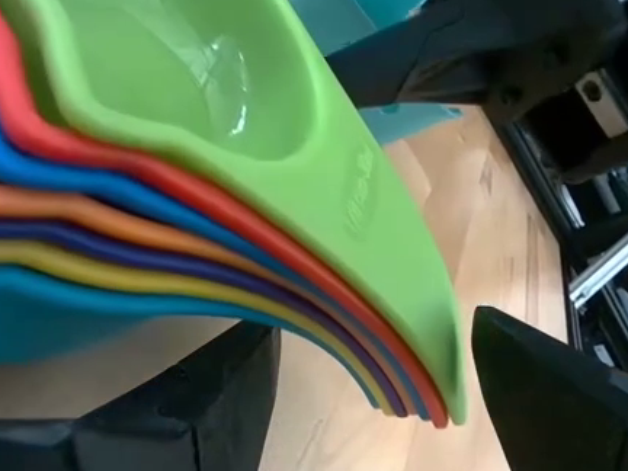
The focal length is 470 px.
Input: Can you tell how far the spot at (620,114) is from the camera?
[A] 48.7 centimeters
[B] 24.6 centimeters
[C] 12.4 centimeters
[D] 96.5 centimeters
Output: C
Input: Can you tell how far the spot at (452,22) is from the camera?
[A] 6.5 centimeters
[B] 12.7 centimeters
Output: B
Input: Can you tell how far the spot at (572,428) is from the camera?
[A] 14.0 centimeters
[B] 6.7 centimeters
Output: B
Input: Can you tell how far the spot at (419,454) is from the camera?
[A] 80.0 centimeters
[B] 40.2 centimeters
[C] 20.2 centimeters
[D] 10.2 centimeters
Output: C
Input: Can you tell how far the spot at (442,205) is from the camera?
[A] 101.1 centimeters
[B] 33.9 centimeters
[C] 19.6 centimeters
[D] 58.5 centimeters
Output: B
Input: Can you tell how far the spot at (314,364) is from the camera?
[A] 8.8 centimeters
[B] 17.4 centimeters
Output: B
